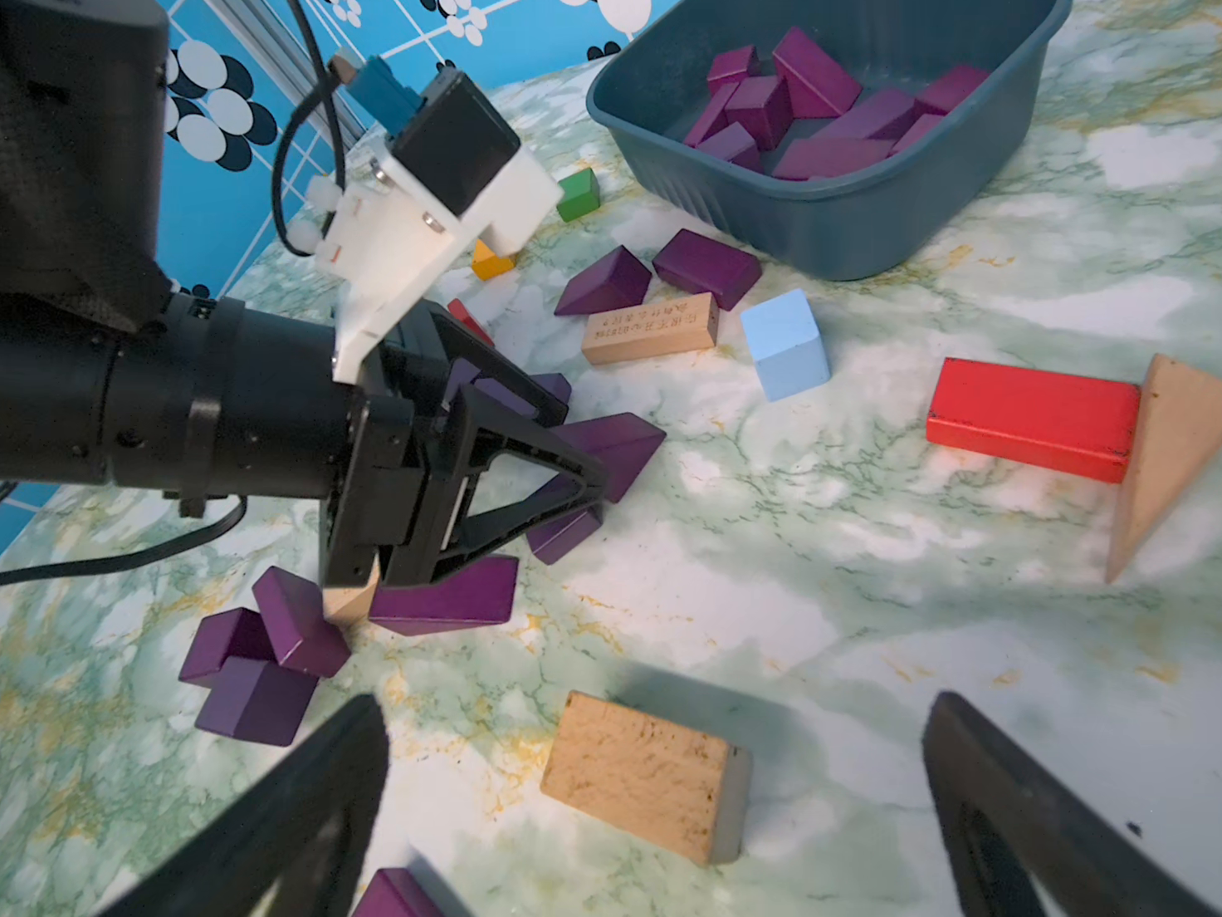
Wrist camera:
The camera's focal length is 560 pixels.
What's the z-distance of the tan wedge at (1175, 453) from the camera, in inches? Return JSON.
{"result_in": 6.3}
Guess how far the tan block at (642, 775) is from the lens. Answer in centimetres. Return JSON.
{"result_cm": 16.7}
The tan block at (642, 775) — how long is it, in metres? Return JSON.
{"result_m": 0.063}
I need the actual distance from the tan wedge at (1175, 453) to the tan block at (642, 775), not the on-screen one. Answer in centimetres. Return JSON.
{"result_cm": 17.8}
